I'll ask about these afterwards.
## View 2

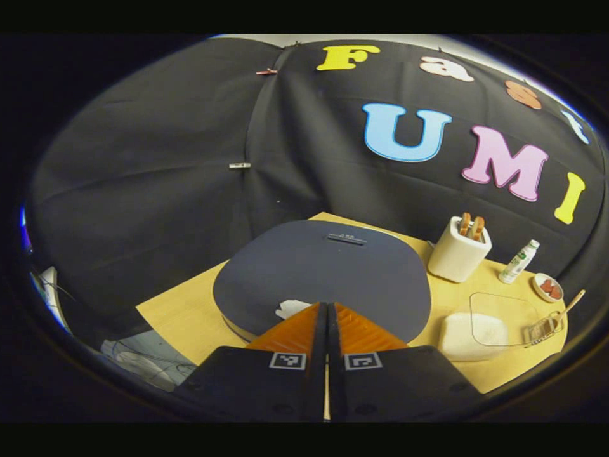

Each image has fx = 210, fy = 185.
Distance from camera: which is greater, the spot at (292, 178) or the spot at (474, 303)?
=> The spot at (292, 178)
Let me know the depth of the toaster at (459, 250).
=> Approx. 422 mm
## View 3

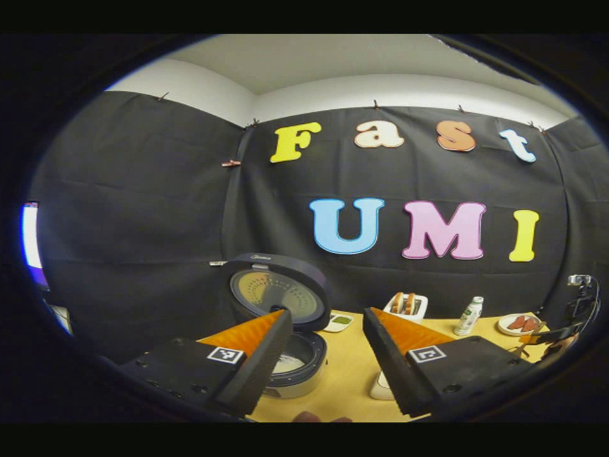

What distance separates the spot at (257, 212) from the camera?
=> Approx. 1169 mm
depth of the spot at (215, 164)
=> Approx. 1194 mm
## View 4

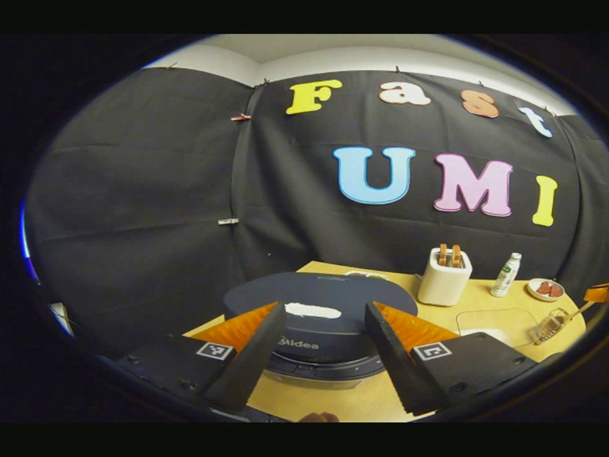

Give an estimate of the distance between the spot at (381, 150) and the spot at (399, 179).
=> Approx. 163 mm
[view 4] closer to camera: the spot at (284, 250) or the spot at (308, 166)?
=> The spot at (308, 166)
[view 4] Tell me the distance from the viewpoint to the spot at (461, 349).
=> Approx. 56 mm
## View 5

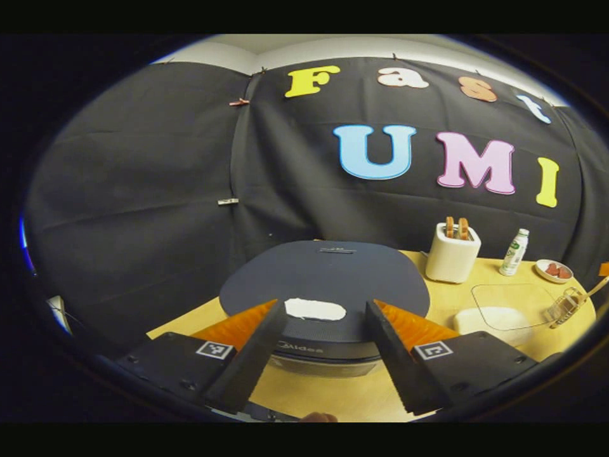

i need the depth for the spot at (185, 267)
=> Approx. 918 mm
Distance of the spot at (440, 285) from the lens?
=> Approx. 483 mm
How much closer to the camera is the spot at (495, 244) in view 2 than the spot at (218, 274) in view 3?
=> 626 mm
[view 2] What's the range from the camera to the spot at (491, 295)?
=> Approx. 394 mm
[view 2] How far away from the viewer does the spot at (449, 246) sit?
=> Approx. 444 mm
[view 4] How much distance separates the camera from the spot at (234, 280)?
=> Approx. 1221 mm
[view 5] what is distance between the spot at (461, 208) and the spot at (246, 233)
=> Approx. 1168 mm
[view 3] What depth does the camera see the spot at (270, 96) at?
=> Approx. 1357 mm
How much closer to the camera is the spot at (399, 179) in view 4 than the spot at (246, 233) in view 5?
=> 443 mm
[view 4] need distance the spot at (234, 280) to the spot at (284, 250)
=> Approx. 433 mm
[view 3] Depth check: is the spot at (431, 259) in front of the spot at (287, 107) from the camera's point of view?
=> Yes
